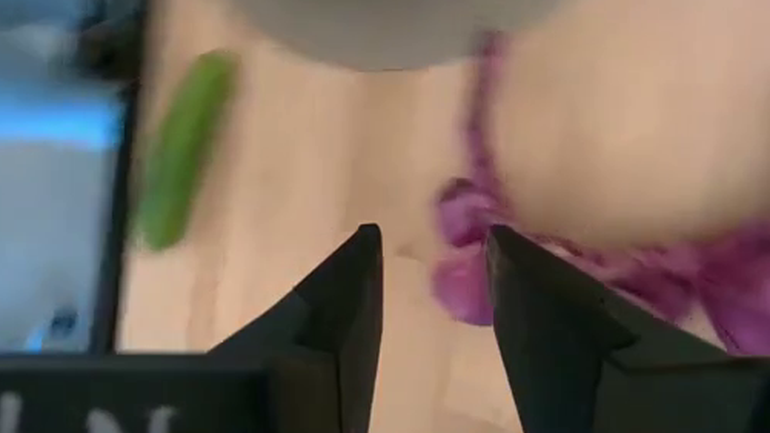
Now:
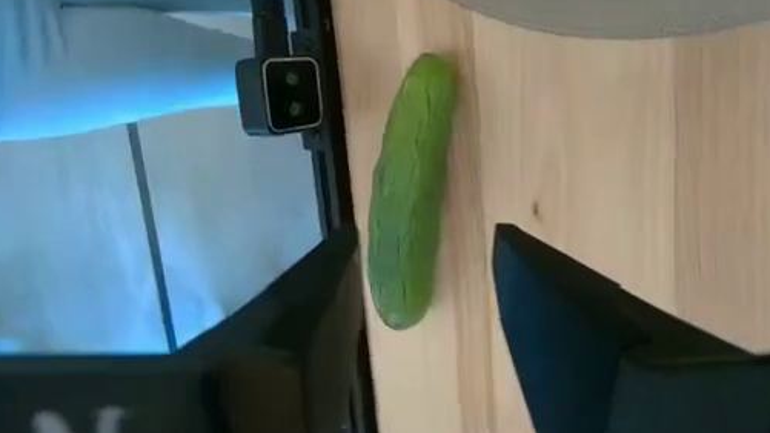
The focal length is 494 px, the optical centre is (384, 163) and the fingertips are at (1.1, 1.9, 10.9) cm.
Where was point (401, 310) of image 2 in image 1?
[161, 231]
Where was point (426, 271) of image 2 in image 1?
[183, 206]
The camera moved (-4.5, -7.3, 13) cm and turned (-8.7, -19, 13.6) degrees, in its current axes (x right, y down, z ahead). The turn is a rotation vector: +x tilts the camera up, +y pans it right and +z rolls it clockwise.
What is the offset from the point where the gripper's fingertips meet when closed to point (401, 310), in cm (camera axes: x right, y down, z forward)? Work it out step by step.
In image 1: (161, 231)
Lens distortion: small
Corrected for the turn = (161, 231) rotated by (8.7, 19, -13.6) degrees = (350, 180)
Parallax in y = 180 − 310 = -130 px
Pixels from centre = 180 − 163 = 17 px
Depth = (focal length × move down − pixels from centre × move ahead) ÷ parallax = (494 × (-7.3) − 17 × 13) ÷ (-130) = (-3606.2 − 221) ÷ (-130) = -3827.2 ÷ (-130) = 29.4 cm
Right of the camera = (x − centre x) × depth ÷ focal length = (401 − 384) × 29.4 ÷ 494 = 1.0 cm
Down from the camera = (y − centre y) × depth ÷ focal length = (310 − 163) × 29.4 ÷ 494 = 8.7 cm
From the fingertips = (right, down, depth) − fingertips = (1.0, 8.7, 29.4) − (1.1, 1.9, 10.9) = (-0.1, 6.8, 18.5) cm
Would the fingertips close on that exact spot? no
